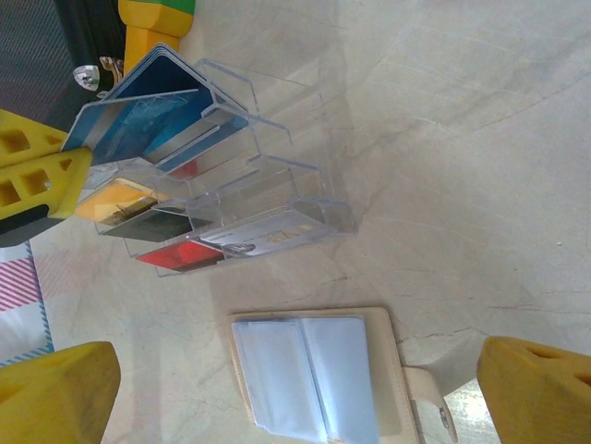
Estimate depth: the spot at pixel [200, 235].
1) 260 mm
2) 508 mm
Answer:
1) 260 mm
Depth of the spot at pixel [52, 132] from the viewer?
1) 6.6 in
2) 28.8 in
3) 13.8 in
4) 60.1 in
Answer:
1) 6.6 in
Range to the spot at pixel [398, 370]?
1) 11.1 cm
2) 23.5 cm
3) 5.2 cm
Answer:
2) 23.5 cm
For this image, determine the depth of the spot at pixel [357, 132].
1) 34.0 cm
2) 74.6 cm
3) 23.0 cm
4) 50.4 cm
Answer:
3) 23.0 cm
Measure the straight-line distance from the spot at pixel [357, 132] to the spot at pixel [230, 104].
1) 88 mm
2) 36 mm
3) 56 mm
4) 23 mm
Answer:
1) 88 mm
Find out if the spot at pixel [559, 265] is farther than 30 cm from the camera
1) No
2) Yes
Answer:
1) No
